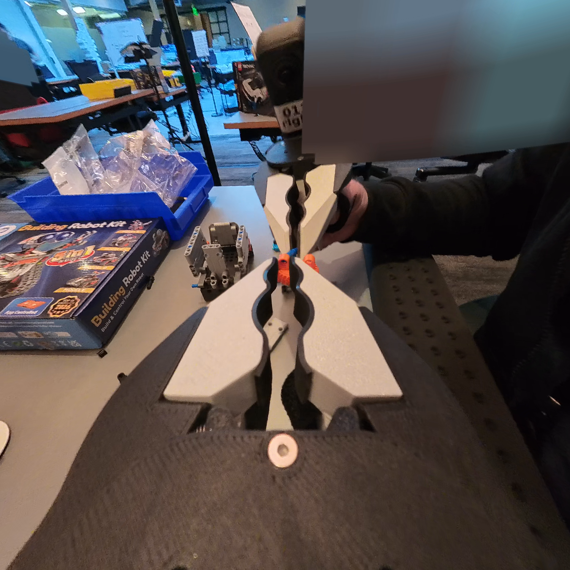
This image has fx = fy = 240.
How far from the camera would you say the spot at pixel [48, 24] is?
A. 482.1 cm B. 309.1 cm
Answer: A. 482.1 cm
The spot at pixel [403, 245] or the spot at pixel [148, 213], farther from camera?
A. the spot at pixel [403, 245] B. the spot at pixel [148, 213]
Answer: B. the spot at pixel [148, 213]
What's the distance from my viewpoint to the spot at pixel [279, 102]?
A. 21.6 cm B. 9.8 cm C. 4.5 cm
Answer: A. 21.6 cm
